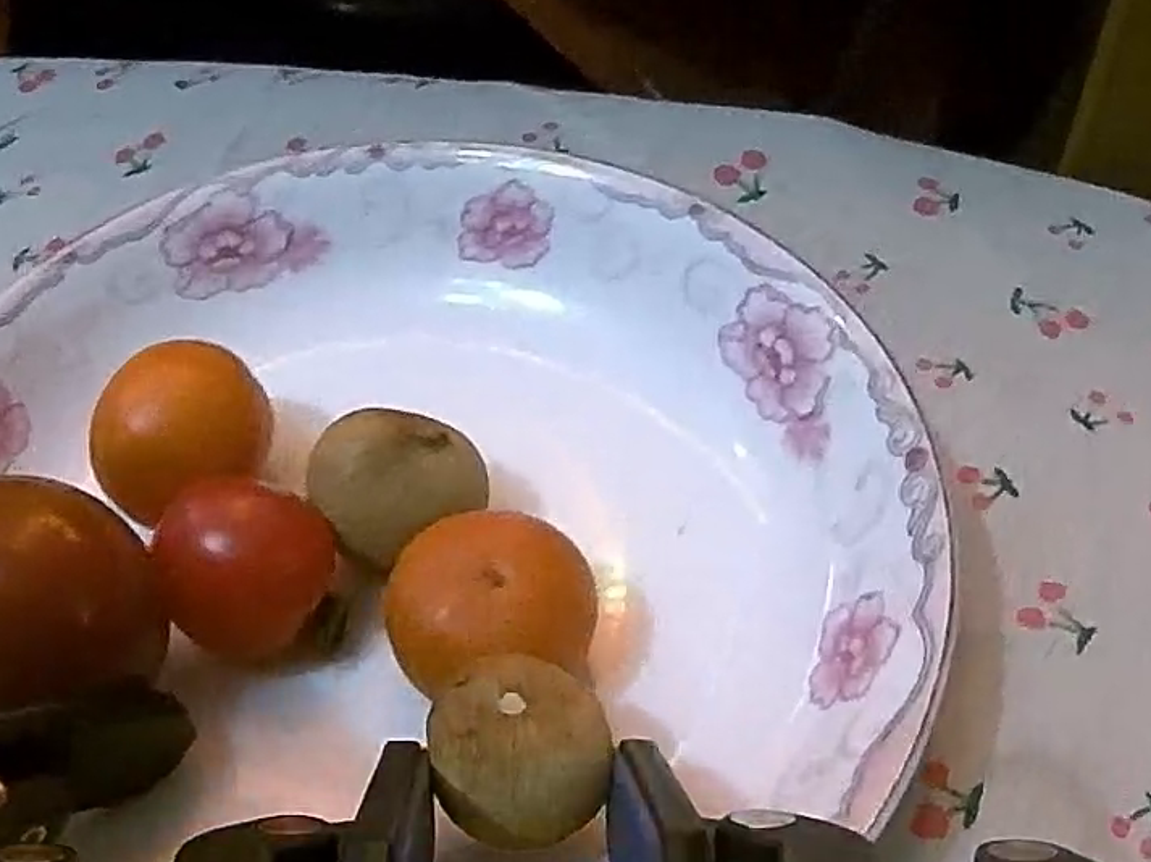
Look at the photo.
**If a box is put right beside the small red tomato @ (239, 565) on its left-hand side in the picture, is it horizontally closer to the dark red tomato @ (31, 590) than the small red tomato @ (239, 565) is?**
yes

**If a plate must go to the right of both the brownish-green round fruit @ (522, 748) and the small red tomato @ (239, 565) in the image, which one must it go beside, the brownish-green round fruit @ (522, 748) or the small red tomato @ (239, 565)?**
the brownish-green round fruit

